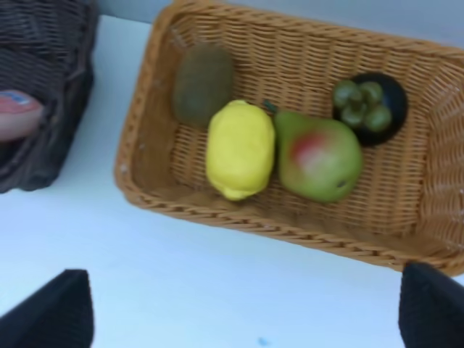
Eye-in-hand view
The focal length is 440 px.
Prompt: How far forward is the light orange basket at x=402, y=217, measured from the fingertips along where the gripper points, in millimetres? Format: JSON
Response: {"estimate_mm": 271}

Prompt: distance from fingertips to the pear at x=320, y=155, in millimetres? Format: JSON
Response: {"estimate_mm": 265}

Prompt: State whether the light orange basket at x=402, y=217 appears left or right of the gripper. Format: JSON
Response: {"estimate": "right"}

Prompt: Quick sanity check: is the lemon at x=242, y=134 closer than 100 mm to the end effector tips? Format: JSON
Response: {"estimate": false}

